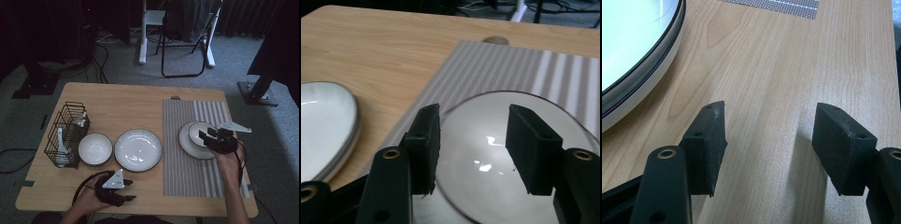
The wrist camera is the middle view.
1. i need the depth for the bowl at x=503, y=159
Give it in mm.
193 mm from the camera.
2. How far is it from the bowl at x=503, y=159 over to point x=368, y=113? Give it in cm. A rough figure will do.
They're about 20 cm apart.
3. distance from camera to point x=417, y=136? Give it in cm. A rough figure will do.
It's about 7 cm away.
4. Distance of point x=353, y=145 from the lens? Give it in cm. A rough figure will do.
Point x=353, y=145 sits about 23 cm away.
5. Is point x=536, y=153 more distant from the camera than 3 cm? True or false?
true
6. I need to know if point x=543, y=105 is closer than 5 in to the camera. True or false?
false
